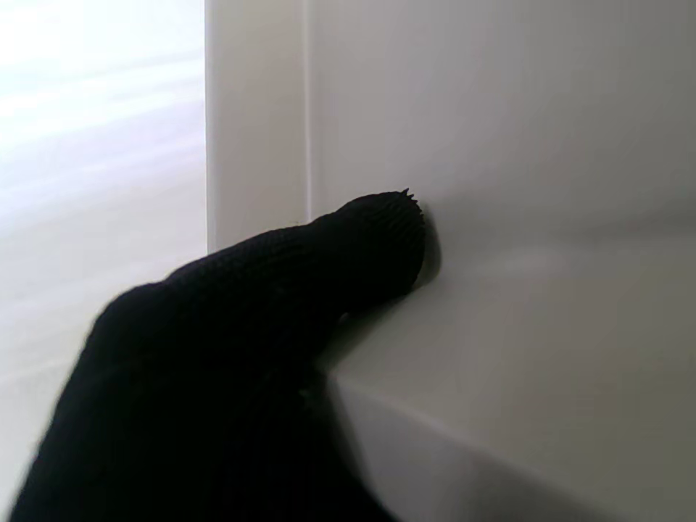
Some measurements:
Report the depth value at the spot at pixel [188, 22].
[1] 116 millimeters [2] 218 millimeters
2
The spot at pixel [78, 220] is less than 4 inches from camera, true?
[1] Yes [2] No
2
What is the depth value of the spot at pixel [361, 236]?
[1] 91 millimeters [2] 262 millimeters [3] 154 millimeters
1
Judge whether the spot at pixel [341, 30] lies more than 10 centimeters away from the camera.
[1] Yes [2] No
1
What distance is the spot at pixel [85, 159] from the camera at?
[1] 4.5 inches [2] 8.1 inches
2
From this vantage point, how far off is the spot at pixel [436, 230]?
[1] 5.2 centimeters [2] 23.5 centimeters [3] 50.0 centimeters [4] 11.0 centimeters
4
